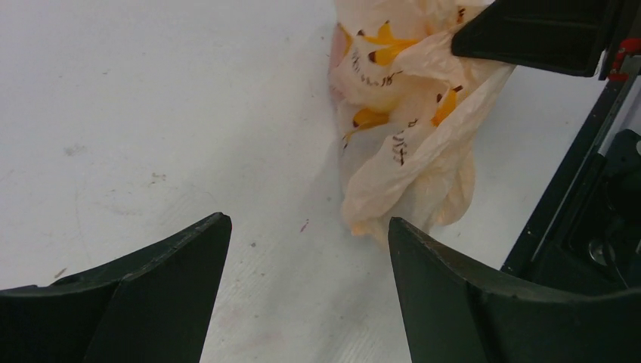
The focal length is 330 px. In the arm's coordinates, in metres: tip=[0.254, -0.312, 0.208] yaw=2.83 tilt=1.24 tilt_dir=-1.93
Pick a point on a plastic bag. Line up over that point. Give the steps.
Plastic bag: at (415, 94)
Where the gripper would land: (292, 269)
Gap right in the picture ≈ 0.080 m
Gap up in the picture ≈ 0.109 m
Picture right, in the arm's axes = (cos(yaw), sin(yaw)) = (cos(2.83), sin(2.83)) = (-0.952, 0.307)
Picture up, in the arm's axes = (-sin(yaw), cos(yaw)) = (-0.307, -0.952)
Move = gap right · picture right + gap up · picture up = 0.080 · (-0.952, 0.307) + 0.109 · (-0.307, -0.952) = (-0.110, -0.079) m
New position = tip + move = (0.254, -0.312) + (-0.110, -0.079) = (0.144, -0.391) m
Distance to move = √((-0.110)² + (-0.079)²) = 0.135 m
Lined up to begin with (within 0.02 m)? 0.135 ≥ 0.02, so no
